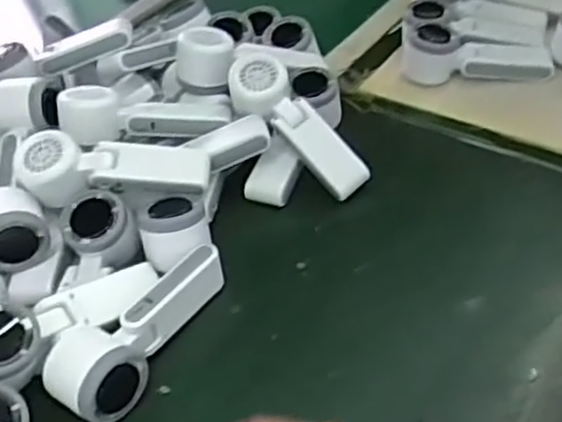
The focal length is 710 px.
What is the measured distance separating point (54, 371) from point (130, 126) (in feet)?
0.862

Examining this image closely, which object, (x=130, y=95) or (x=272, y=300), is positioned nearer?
(x=272, y=300)

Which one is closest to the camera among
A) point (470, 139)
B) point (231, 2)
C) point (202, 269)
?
point (202, 269)

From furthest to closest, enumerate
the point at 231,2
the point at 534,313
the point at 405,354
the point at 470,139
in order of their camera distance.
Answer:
the point at 231,2, the point at 470,139, the point at 534,313, the point at 405,354

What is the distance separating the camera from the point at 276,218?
2.204 feet

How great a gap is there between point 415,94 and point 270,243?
10.64 inches

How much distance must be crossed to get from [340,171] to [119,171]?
0.665 feet

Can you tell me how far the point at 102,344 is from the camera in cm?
54.1

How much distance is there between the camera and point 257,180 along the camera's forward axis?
67.8 cm

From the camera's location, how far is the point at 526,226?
0.679m

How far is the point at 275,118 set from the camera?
26.94 inches

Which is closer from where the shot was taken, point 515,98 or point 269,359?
point 269,359

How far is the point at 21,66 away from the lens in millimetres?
762

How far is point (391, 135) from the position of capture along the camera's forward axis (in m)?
0.769

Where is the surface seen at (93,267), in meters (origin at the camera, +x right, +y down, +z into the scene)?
(-0.161, 0.049, 0.618)

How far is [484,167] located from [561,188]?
8.7 cm

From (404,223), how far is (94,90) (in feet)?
1.128

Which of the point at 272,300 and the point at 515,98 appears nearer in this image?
the point at 272,300

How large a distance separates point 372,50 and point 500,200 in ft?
0.849

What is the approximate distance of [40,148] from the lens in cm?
63.0

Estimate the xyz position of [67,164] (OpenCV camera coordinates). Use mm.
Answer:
(-185, -40, 628)

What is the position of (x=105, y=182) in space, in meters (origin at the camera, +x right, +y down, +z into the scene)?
(-0.153, -0.025, 0.626)

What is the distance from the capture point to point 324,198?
0.682 m
